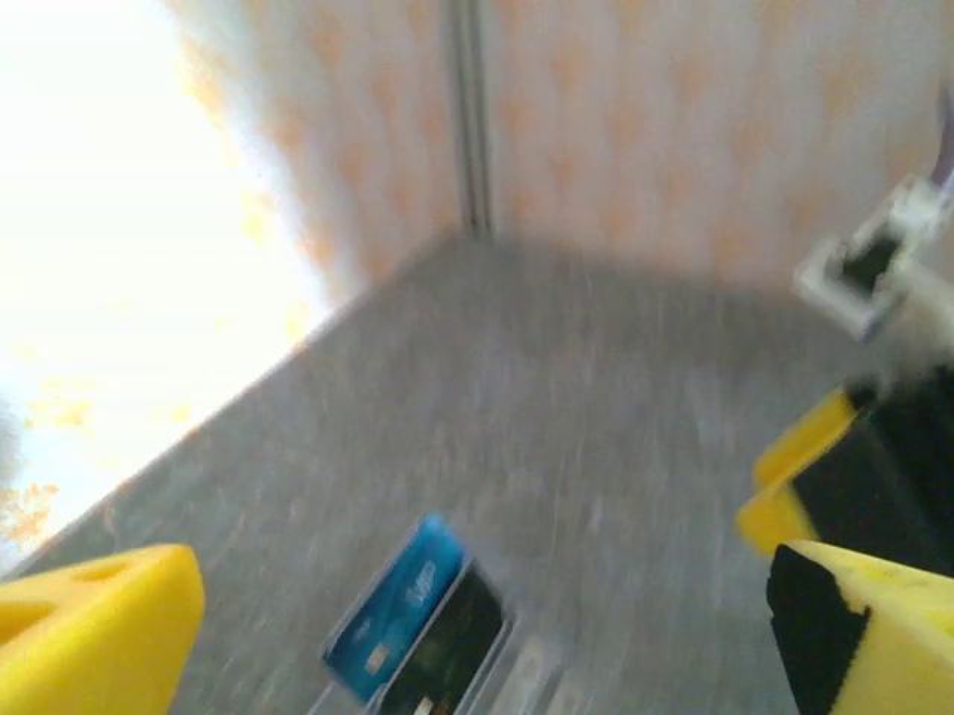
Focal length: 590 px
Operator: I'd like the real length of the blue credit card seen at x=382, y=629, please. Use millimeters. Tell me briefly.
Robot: Best guess, 92 millimetres.
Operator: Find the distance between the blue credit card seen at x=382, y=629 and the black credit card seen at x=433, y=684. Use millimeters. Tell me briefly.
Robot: I get 38 millimetres.
